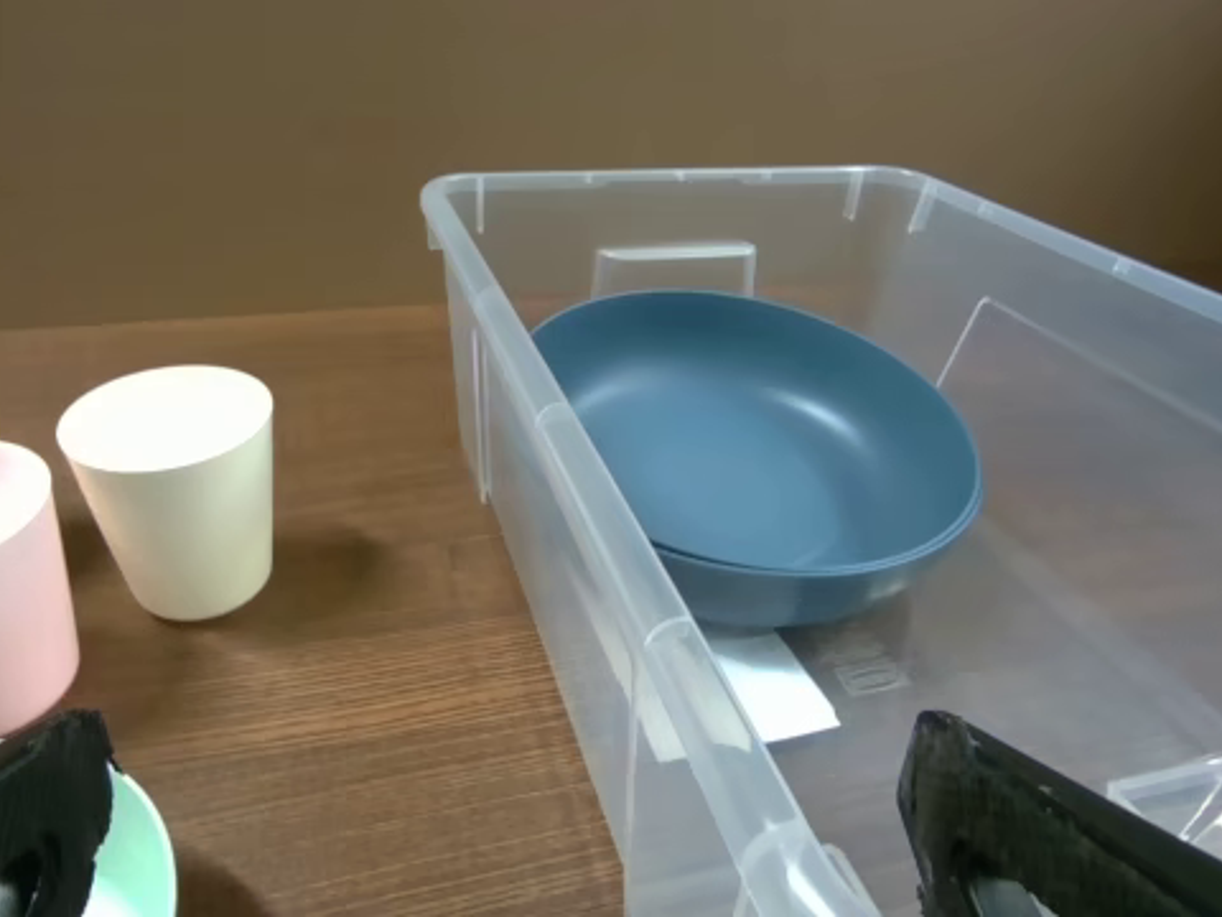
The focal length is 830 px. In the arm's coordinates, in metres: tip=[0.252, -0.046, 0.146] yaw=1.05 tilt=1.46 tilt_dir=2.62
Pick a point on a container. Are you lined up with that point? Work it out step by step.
Container: at (1111, 625)
Going straight down, the gripper lands: below the image
Error right in the image ≈ 0.258 m
Error up in the image ≈ 0.191 m
Image right, in the arm's axes = (cos(yaw), sin(yaw)) = (cos(1.05), sin(1.05)) = (0.498, 0.867)
Image up, in the arm's axes = (-sin(yaw), cos(yaw)) = (-0.867, 0.498)
Move = error right * image right + error up * image up = 0.258 * (0.498, 0.867) + 0.191 * (-0.867, 0.498) = (-0.037, 0.319) m
Goal = tip + move = (0.252, -0.046) + (-0.037, 0.319) = (0.215, 0.273) m
Distance to move = sqrt((-0.037)^2 + 0.319^2) = 0.321 m
Lined up (within 0.02 m)? 0.321 >= 0.02, so no
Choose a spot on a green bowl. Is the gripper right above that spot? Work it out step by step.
Green bowl: at (138, 869)
Going straight down, the gripper lands: below the image
Error right in the image ≈ -0.093 m
Error up in the image ≈ 0.064 m
Image right, in the arm's axes = (cos(yaw), sin(yaw)) = (cos(1.05), sin(1.05)) = (0.498, 0.867)
Image up, in the arm's axes = (-sin(yaw), cos(yaw)) = (-0.867, 0.498)
Move = error right * image right + error up * image up = -0.093 * (0.498, 0.867) + 0.064 * (-0.867, 0.498) = (-0.102, -0.049) m
Goal = tip + move = (0.252, -0.046) + (-0.102, -0.049) = (0.150, -0.095) m
Distance to move = sqrt((-0.102)^2 + (-0.049)^2) = 0.113 m
Lined up (within 0.02 m)? 0.113 >= 0.02, so no
